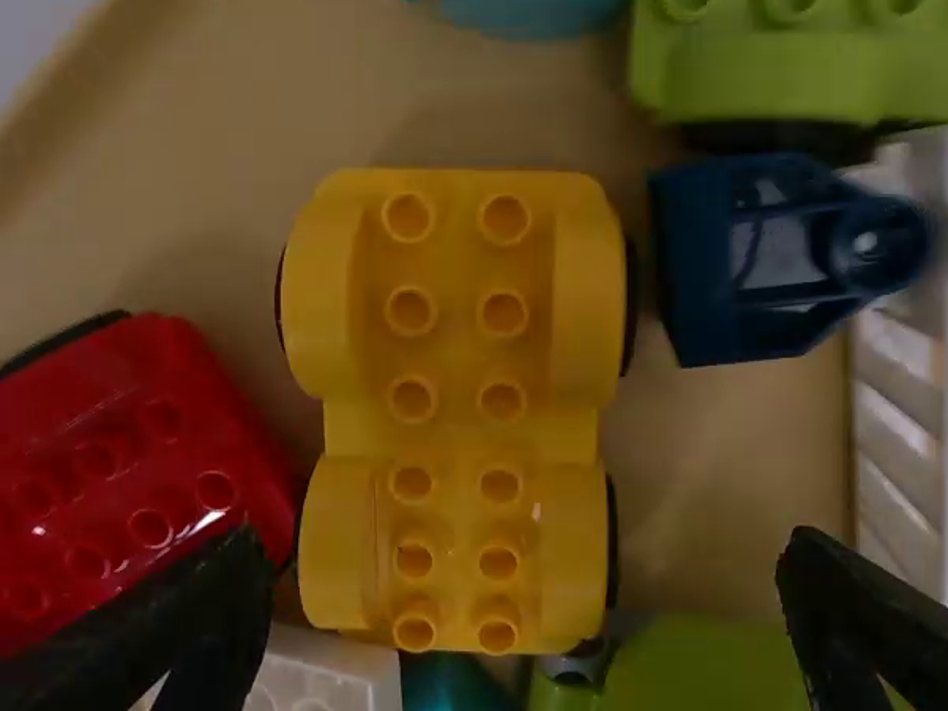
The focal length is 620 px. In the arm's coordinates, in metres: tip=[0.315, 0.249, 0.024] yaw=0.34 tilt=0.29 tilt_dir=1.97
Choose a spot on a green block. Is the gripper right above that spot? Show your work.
Green block: at (821, 51)
Going straight down, the gripper lands at: (522, 521)
Gap right in the image ≈ 0.048 m
Gap up in the image ≈ 0.079 m
Image right, in the arm's axes = (cos(yaw), sin(yaw)) = (cos(0.34), sin(0.34)) = (0.943, 0.333)
Image up, in the arm's axes = (-sin(yaw), cos(yaw)) = (-0.333, 0.943)
Move = gap right × image right + gap up × image up = 0.048 × (0.943, 0.333) + 0.079 × (-0.333, 0.943) = (0.019, 0.090) m
New position = tip + move = (0.315, 0.249) + (0.019, 0.090) = (0.334, 0.339) m
Length of the move = √(0.019² + 0.090²) = 0.092 m
Lined up (within 0.02 m)? 0.092 ≥ 0.02, so no
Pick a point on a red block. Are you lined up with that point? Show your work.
Red block: at (136, 461)
Going straight down, the gripper lands at: (522, 521)
Gap right in the image ≈ -0.075 m
Gap up in the image ≈ 0.007 m
Image right, in the arm's axes = (cos(yaw), sin(yaw)) = (cos(0.34), sin(0.34)) = (0.943, 0.333)
Image up, in the arm's axes = (-sin(yaw), cos(yaw)) = (-0.333, 0.943)
Move = gap right × image right + gap up × image up = -0.075 × (0.943, 0.333) + 0.007 × (-0.333, 0.943) = (-0.073, -0.018) m
New position = tip + move = (0.315, 0.249) + (-0.073, -0.018) = (0.242, 0.231) m
Length of the move = √((-0.073)² + (-0.018)²) = 0.075 m
Lined up (within 0.02 m)? 0.075 ≥ 0.02, so no
